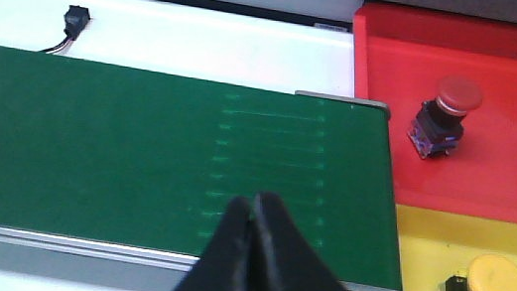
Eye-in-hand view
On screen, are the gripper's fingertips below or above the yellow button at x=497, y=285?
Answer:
Above.
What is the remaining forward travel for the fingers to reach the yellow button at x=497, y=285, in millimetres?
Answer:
134 mm.
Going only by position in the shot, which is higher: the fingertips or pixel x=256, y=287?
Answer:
The fingertips.
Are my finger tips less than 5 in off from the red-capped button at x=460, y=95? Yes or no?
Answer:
No.
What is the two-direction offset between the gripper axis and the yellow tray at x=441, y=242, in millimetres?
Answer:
Right 148 mm / down 168 mm.
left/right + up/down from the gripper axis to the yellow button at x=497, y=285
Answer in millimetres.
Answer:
Right 146 mm / down 135 mm.
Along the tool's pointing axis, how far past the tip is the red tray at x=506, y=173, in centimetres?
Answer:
28.3 cm.
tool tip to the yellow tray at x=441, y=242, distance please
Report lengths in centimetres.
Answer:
31.3 cm.
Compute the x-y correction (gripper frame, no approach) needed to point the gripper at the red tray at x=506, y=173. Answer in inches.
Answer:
Right 8.9 in / down 5.6 in.
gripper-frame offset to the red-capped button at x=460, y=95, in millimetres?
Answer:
Right 168 mm / down 63 mm / forward 267 mm.
